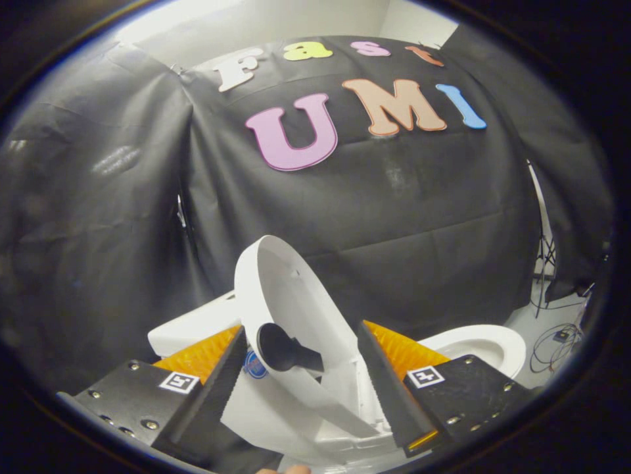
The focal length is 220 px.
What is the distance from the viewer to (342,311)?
27.62 inches

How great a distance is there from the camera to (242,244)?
709 millimetres

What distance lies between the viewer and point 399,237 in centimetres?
66.1

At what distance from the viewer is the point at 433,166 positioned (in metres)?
0.633

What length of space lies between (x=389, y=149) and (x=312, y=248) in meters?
0.471

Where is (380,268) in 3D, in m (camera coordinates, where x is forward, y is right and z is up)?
(0.674, 0.214, -0.115)

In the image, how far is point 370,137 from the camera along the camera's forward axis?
649mm

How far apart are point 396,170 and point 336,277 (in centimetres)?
45.8

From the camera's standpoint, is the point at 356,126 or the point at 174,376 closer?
the point at 174,376

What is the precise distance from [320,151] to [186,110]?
63.2cm

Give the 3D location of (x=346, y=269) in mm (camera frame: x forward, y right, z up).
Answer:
(692, 101, -121)

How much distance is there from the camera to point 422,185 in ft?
2.111

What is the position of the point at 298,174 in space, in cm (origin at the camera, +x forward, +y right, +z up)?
(70.0, -5.4, 24.2)

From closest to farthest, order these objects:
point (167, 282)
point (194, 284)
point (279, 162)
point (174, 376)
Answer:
1. point (174, 376)
2. point (167, 282)
3. point (194, 284)
4. point (279, 162)

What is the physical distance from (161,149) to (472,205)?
112.1cm

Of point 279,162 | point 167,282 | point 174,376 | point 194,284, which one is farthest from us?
point 279,162

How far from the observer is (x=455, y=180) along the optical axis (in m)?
0.623

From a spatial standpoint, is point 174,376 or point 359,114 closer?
point 174,376

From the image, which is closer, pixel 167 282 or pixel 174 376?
pixel 174 376

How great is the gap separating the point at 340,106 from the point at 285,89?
0.239m

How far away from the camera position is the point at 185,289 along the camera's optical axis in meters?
0.582

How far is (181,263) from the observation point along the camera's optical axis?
0.594 meters

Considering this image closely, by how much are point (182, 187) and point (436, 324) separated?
1.100 meters
